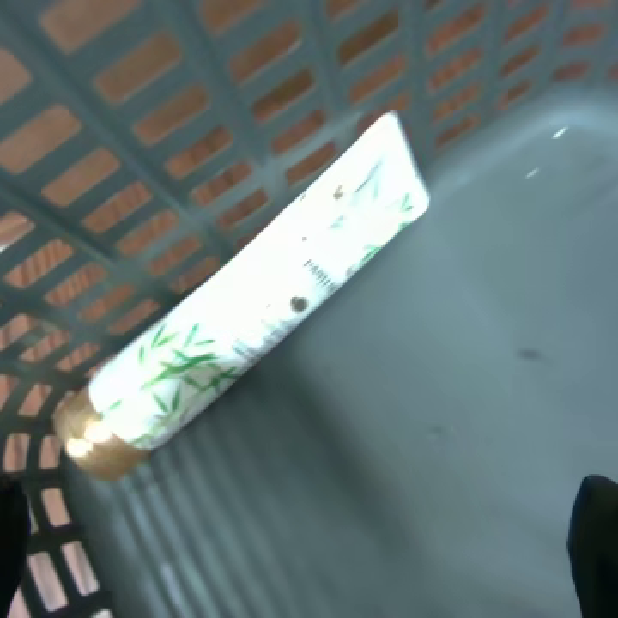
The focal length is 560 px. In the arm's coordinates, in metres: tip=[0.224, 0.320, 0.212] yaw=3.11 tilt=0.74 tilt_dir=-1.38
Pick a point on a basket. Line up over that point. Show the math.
Basket: at (23, 157)
Where the gripper would land: (363, 477)
Offset right in the image ≈ -0.085 m
Offset up in the image ≈ 0.093 m
Image right, in the arm's axes = (cos(yaw), sin(yaw)) = (cos(3.11), sin(3.11)) = (-1.000, 0.032)
Image up, in the arm's axes = (-sin(yaw), cos(yaw)) = (-0.032, -1.000)
Move = offset right · image right + offset up · image up = -0.085 · (-1.000, 0.032) + 0.093 · (-0.032, -1.000) = (0.082, -0.096) m
New position = tip + move = (0.224, 0.320) + (0.082, -0.096) = (0.306, 0.224) m
Length of the move = √(0.082² + (-0.096)²) = 0.126 m
Lined up before the move (within 0.02 m)? 0.126 ≥ 0.02, so no
